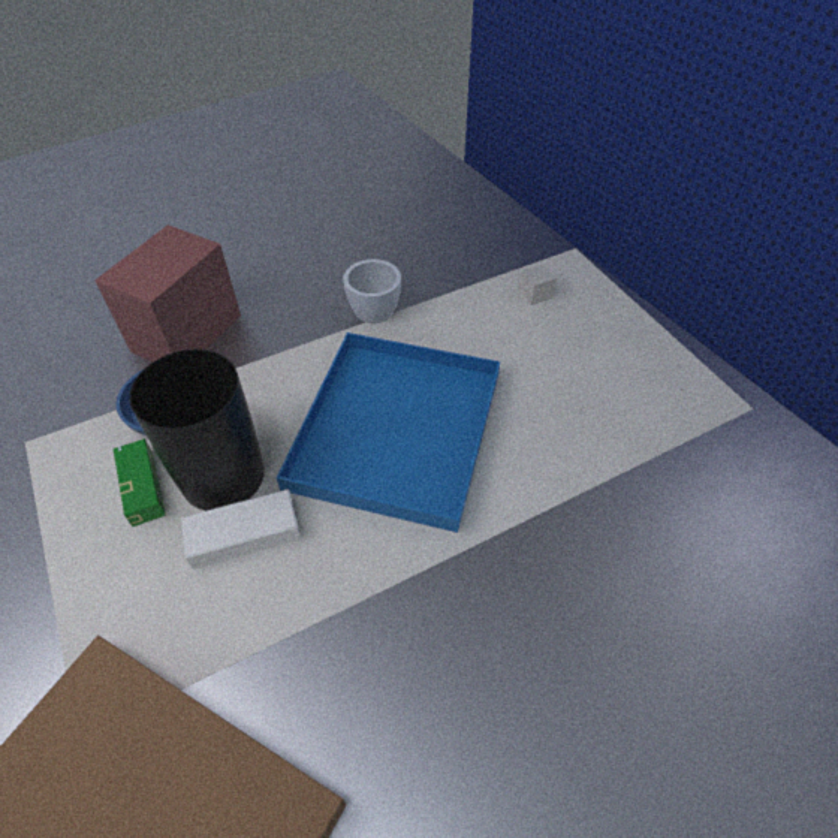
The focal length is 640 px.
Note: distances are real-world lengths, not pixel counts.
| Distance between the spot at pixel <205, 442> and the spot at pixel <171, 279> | 17.2 centimeters |
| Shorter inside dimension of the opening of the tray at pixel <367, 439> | 12.9 centimeters |
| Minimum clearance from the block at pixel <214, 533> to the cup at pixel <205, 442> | 0.7 centimeters |
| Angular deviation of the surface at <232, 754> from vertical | 90 degrees |
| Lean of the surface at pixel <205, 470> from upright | 1 degree |
